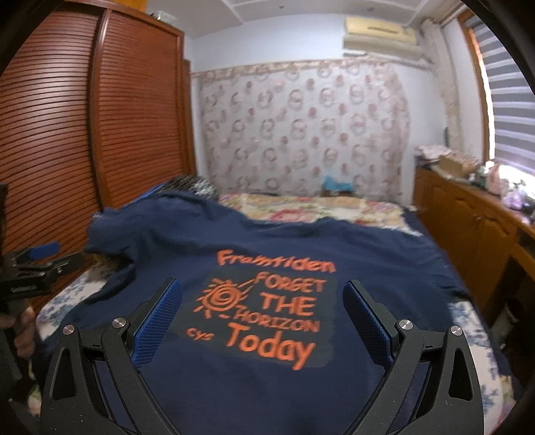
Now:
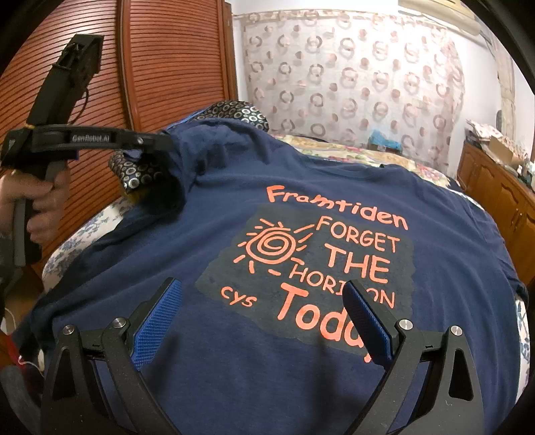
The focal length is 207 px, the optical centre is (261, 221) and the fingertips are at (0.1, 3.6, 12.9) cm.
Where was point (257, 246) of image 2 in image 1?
[211, 299]
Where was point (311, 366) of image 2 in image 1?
[253, 374]
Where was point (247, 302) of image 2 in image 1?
[206, 337]
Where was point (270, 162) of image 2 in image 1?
[219, 229]
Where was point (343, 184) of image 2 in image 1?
[279, 243]
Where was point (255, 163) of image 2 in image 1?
[207, 230]
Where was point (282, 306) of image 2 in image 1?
[230, 337]
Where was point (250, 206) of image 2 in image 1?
[204, 269]
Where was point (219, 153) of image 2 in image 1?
[176, 222]
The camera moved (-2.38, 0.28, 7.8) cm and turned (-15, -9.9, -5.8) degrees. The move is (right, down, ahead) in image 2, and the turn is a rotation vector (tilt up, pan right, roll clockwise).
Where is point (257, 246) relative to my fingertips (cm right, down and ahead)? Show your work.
Match in image 1: (211, 299)
Lens distortion: too large to triangulate
Estimated depth ≈ 21.2 cm
Right of the camera = (x − centre x) × depth / focal length = (257 − 261) × 21.2 / 207 = -0.4 cm
Down from the camera = (y − centre y) × depth / focal length = (246 − 221) × 21.2 / 207 = 2.6 cm
From the fingertips = (right, down, depth) − fingertips = (-0.4, 2.6, 21.2) − (0.1, 3.6, 12.9) = (-0.5, -1.0, 8.3) cm
Between the fingers? no
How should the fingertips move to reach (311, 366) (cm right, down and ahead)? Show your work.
Match in image 1: (253, 374)
Lens distortion: too large to triangulate
Estimated depth ≈ 11.3 cm
Right of the camera ≈ 3.4 cm
Down from the camera ≈ 9.9 cm
From the fingertips = (right, down, depth) − fingertips = (3.4, 9.9, 11.3) − (0.1, 3.6, 12.9) = (3.3, 6.3, -1.6) cm
Between the fingers? no
